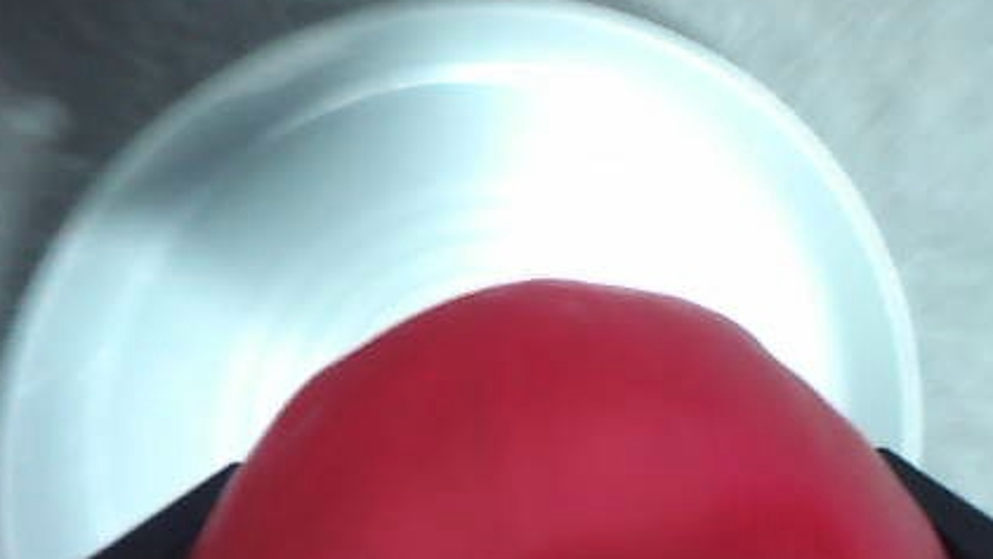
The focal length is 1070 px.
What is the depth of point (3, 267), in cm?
21.2
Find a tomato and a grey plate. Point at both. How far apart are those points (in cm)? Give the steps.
Tomato: pixel (564, 550), depth ≈ 7.4 cm
Grey plate: pixel (149, 303), depth ≈ 21.3 cm
Difference in the image plane ≈ 8.3 cm
Depth difference = 21.3 - 7.4 = 13.9 cm
Distance = sqrt(difference in the image plane^2 + depth difference^2) = sqrt(8.3^2 + 13.9^2) = 16.2 cm
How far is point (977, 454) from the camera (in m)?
0.27
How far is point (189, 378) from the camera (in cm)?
21.7
